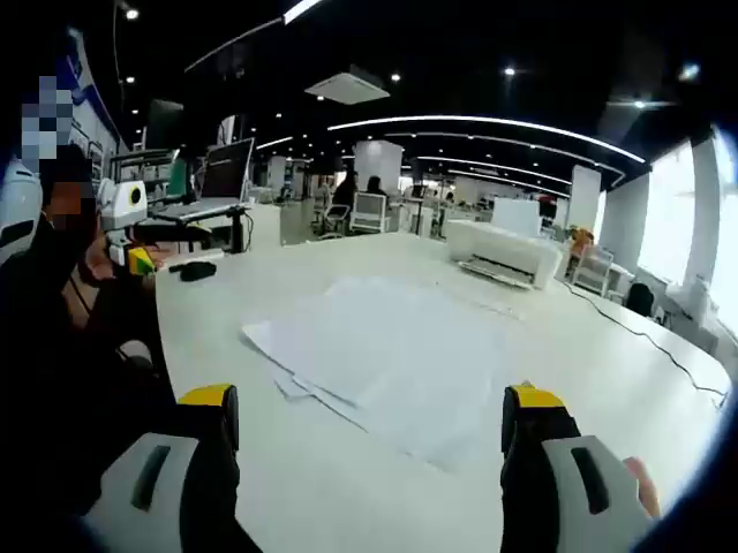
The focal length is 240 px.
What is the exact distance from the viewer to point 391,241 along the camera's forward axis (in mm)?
1045

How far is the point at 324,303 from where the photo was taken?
450mm

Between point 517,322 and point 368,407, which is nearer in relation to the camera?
point 368,407

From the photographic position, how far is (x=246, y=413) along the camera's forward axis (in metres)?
0.201

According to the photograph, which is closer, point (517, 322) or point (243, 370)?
point (243, 370)

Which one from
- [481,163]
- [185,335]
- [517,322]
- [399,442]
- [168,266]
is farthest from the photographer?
[481,163]

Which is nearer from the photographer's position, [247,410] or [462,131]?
[247,410]

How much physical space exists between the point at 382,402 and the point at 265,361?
0.512 feet

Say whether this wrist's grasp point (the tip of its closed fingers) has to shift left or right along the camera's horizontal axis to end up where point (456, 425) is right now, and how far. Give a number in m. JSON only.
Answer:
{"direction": "right", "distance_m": 0.081}

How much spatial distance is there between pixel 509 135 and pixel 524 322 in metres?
5.174

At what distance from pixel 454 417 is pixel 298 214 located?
539.1cm

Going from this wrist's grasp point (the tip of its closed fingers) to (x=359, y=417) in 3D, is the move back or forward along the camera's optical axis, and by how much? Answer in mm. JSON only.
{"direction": "forward", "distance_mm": 94}

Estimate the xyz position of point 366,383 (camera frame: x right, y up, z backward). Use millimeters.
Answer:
(-4, -124, -271)

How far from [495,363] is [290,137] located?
610.7 cm

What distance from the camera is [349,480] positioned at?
152 millimetres

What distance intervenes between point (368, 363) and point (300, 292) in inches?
9.56

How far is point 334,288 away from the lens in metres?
0.515

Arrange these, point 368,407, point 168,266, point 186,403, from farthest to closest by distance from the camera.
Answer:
1. point 168,266
2. point 368,407
3. point 186,403

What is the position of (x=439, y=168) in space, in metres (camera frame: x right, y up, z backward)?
(1.715, 2.697, -5.319)

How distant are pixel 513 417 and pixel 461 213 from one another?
18.916ft

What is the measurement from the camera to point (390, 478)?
156 mm

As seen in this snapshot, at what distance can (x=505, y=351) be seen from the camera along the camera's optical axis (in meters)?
0.345

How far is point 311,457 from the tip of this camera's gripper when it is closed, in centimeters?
12.9

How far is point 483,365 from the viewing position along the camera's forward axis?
0.313 metres

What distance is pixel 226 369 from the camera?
25.2 centimetres

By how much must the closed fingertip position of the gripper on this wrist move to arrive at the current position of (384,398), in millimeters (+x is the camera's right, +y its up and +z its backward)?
(6, -79, -123)

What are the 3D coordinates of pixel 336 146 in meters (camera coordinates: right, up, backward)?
(-0.804, 3.192, -5.199)
